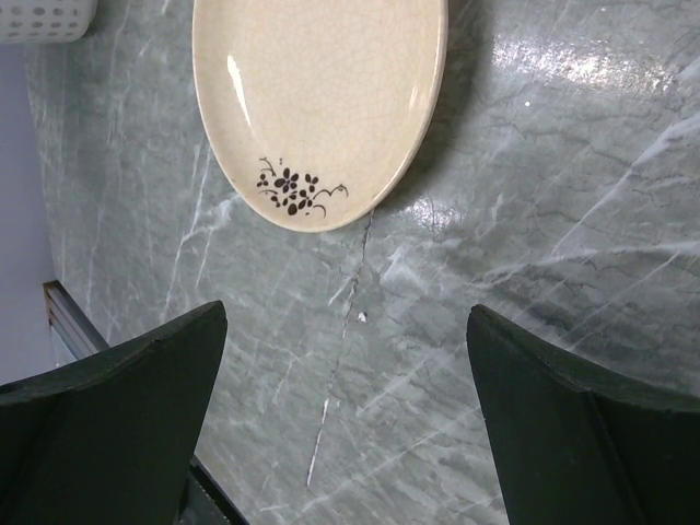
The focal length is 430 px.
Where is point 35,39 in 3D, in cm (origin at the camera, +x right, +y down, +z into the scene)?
(-23.7, -16.2, 31.3)

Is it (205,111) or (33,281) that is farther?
(33,281)

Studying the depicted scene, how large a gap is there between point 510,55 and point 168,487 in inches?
6.42

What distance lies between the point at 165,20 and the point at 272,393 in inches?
9.85

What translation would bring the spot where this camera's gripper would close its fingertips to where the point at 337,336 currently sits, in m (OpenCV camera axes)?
(-0.006, 0.022, 0.081)

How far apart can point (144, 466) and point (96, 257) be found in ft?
1.423

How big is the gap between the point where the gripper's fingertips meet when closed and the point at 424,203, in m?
0.059

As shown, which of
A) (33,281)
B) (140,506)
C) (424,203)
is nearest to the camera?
(140,506)

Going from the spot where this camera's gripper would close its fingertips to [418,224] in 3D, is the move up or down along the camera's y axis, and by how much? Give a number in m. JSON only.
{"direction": "up", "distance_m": 0.033}

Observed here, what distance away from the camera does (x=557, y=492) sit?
7.9 cm

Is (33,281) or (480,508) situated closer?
(480,508)

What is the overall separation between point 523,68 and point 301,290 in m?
0.156

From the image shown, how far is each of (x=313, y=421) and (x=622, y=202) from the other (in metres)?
0.207

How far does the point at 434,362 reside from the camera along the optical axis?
0.192 metres

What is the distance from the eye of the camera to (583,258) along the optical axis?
14.1 centimetres

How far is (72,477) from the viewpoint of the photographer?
7.3cm

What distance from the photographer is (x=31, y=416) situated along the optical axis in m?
0.064

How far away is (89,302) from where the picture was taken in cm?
51.5

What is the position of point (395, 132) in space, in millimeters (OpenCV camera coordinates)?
(15, -50, 170)

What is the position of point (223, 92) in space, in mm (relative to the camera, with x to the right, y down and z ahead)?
(-72, -89, 227)

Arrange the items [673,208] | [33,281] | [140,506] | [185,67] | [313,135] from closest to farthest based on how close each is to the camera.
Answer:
[140,506] < [673,208] < [313,135] < [185,67] < [33,281]

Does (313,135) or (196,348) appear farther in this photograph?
(313,135)

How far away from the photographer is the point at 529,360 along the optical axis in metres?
0.093

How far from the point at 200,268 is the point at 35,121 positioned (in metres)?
0.359

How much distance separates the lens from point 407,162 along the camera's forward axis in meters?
0.156

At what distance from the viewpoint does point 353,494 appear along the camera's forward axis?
254 millimetres

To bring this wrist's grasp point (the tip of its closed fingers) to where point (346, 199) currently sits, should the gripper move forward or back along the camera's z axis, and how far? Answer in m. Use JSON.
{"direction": "forward", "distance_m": 0.040}
